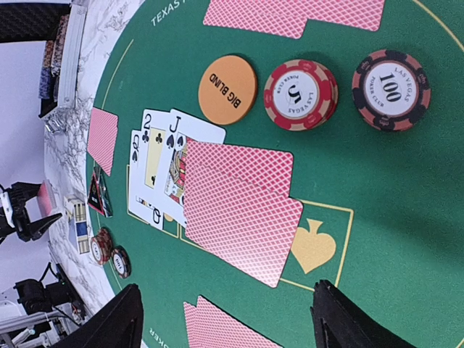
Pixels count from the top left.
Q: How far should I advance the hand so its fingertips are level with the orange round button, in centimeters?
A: Approximately 11 cm
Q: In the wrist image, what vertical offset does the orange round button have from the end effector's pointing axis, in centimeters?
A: 7 cm up
